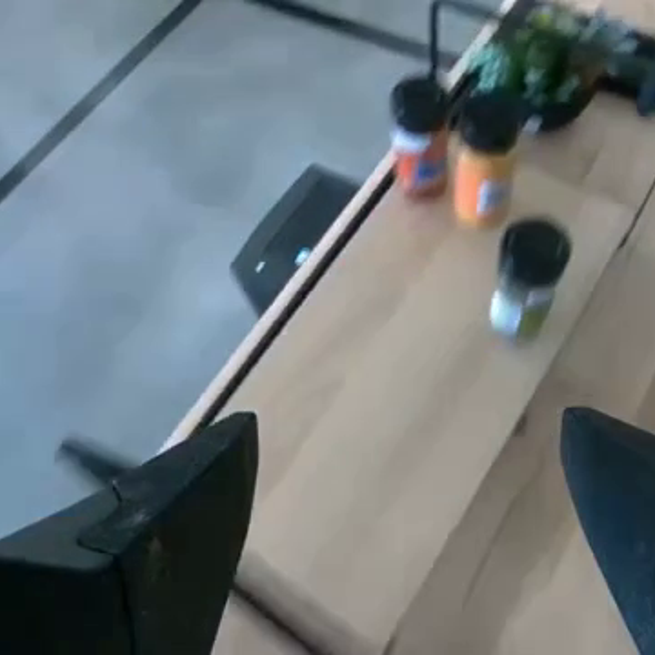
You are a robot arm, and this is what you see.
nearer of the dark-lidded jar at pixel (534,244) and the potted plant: the dark-lidded jar
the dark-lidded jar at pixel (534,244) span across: 1.4 inches
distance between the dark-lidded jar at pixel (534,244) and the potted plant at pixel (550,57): 9.3 inches
